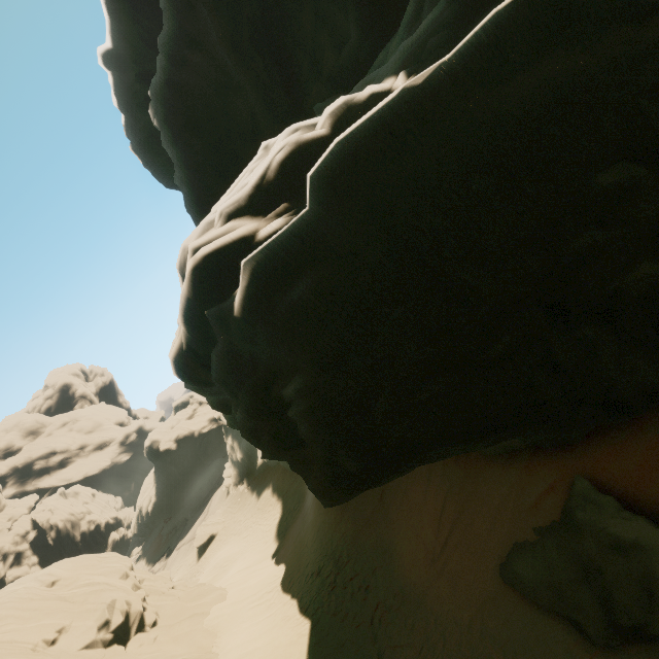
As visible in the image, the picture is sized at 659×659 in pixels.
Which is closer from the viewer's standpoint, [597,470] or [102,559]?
[597,470]

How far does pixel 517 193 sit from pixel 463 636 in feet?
31.7

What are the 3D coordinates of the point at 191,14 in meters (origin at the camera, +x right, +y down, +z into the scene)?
(-7.87, -17.89, 18.73)

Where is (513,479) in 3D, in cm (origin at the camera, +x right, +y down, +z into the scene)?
(434, 354, 778)

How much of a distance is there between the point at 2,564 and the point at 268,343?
68.8m

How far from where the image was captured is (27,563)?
47.2m

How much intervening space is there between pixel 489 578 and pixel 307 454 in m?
5.34

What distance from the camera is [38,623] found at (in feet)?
50.0

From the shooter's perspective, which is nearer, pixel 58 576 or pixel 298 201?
pixel 298 201

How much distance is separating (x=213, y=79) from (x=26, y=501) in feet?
231

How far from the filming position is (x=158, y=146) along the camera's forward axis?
4353 centimetres

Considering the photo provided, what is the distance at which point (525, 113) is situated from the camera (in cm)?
389

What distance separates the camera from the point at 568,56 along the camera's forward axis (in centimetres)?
358

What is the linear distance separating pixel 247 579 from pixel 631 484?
1963 centimetres

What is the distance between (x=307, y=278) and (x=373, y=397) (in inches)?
86.6

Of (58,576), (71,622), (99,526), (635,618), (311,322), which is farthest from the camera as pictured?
(99,526)

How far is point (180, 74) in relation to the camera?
19406 millimetres

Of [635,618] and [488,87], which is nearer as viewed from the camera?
[488,87]

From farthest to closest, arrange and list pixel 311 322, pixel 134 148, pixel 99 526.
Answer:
pixel 99 526 > pixel 134 148 > pixel 311 322

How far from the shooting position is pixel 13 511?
5262cm

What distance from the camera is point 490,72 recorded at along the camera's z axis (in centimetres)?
349

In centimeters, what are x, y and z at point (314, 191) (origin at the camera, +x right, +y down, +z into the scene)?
(-20, -186, 441)

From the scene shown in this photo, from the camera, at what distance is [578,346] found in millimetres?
5465
